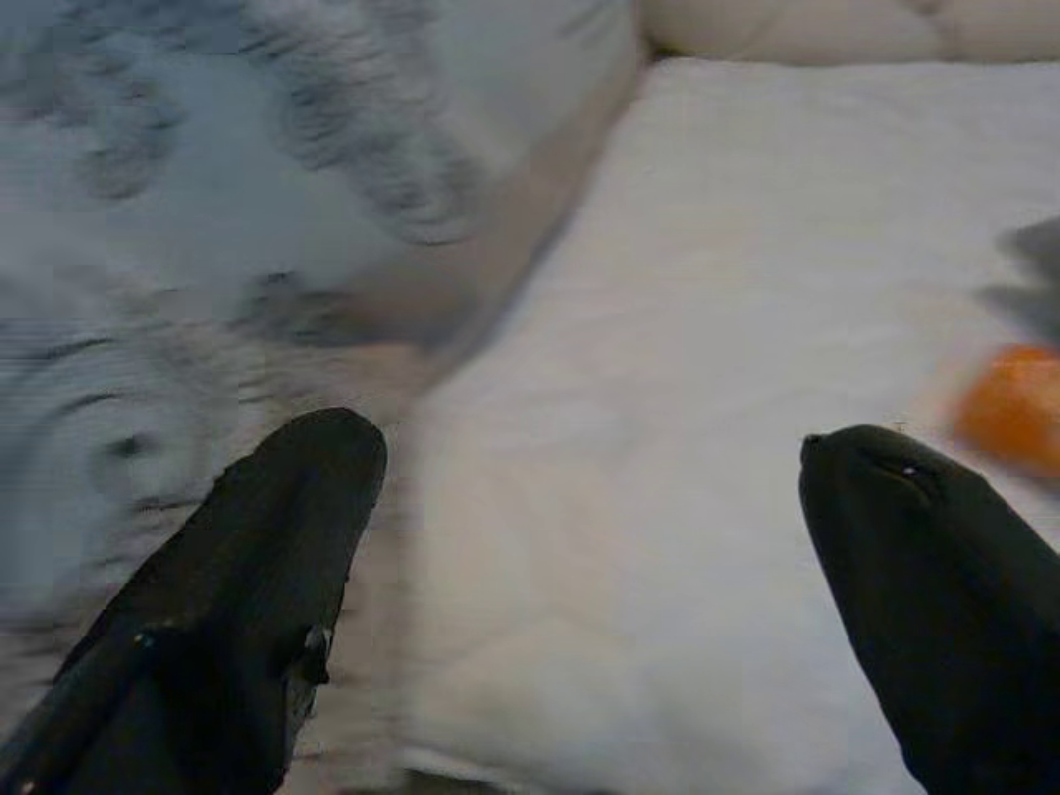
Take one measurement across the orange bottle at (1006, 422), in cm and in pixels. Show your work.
Actual span ~ 6.1 cm
Endpoints: (1006, 348), (1006, 466)
Apparent span = 466 - 348 = 118 px
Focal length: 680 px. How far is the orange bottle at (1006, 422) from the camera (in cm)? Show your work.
Distance from the camera = focal length * actual span / apparent span = 680 * 6.1 / 118 = 35.2 cm
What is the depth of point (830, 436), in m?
0.094
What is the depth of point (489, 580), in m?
0.324
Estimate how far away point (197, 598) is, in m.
0.061
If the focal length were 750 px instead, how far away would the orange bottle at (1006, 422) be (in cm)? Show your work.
Distance from the camera = focal length * actual span / apparent span = 750 * 6.1 / 118 = 38.8 cm
